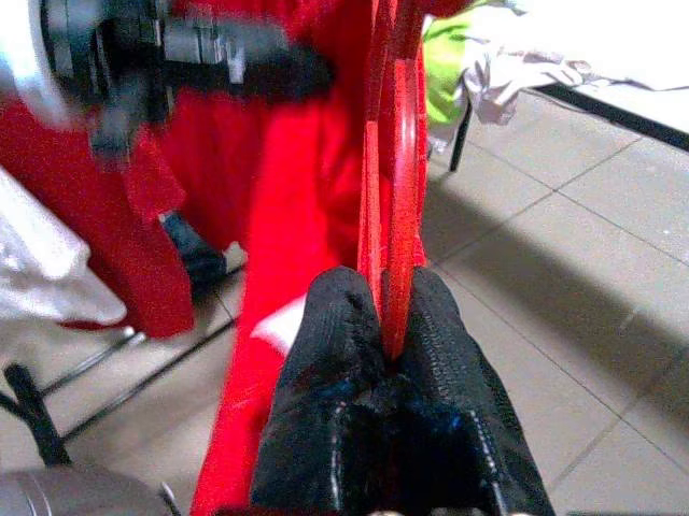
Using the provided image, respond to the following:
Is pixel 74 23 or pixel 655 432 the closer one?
pixel 74 23

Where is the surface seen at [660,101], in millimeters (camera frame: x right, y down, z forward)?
(312, -150, 417)

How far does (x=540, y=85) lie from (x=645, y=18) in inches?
4.99

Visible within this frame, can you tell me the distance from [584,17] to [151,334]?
0.938 m

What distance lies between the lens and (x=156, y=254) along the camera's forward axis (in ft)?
2.576

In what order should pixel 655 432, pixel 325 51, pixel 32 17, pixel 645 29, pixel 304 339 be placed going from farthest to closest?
pixel 655 432 → pixel 645 29 → pixel 325 51 → pixel 32 17 → pixel 304 339

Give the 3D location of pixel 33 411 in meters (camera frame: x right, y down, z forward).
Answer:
(-0.675, 0.344, 0.923)

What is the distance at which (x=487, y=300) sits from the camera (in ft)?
3.493

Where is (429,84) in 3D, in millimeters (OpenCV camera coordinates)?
(110, -219, 552)

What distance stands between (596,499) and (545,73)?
2.518 feet

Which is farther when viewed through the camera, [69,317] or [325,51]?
[69,317]

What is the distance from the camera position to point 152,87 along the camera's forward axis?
17.7cm

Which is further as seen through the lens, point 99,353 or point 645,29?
point 99,353

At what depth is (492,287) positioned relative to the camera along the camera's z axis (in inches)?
42.96

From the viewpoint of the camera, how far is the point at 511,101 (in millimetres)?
493

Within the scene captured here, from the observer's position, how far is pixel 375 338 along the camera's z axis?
0.219 ft

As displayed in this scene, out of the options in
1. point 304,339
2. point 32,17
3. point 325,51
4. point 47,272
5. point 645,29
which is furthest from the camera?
point 47,272

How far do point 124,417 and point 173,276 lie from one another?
1.113 ft

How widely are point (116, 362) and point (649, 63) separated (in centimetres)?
112.0

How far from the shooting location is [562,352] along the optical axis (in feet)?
3.166

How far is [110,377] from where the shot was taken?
97.8 centimetres

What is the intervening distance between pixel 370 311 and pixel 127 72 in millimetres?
157

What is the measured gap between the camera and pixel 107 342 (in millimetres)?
1055
